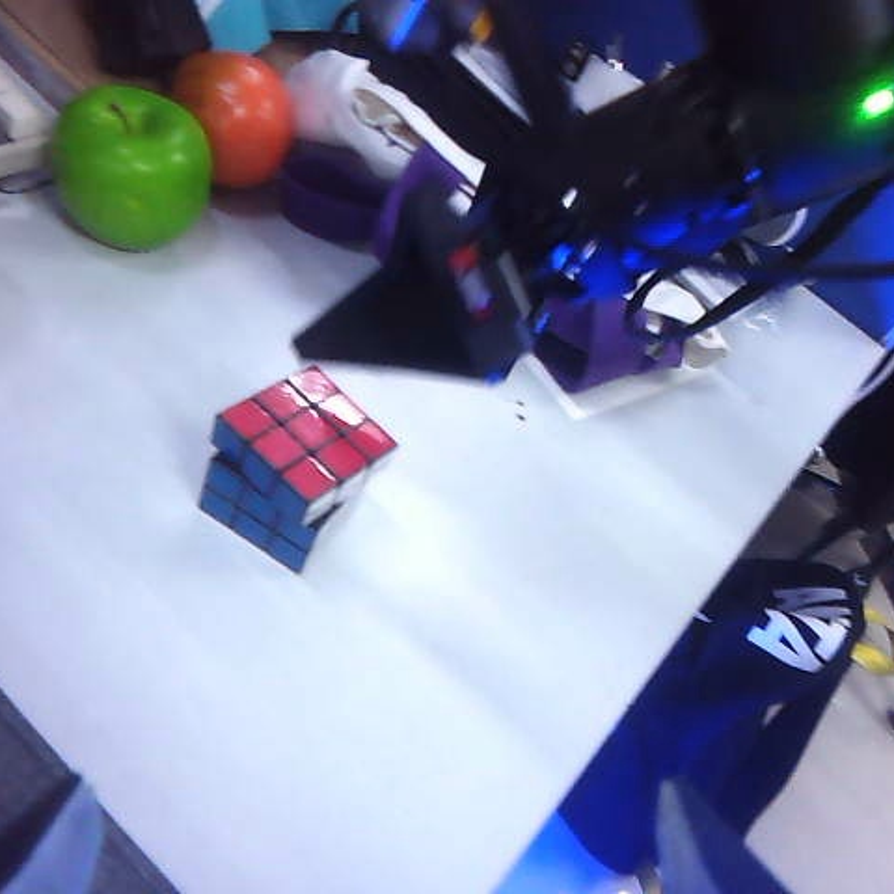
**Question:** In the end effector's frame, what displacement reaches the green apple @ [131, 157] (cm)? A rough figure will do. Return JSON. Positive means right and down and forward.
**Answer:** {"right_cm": -16, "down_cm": 0, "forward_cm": 37}

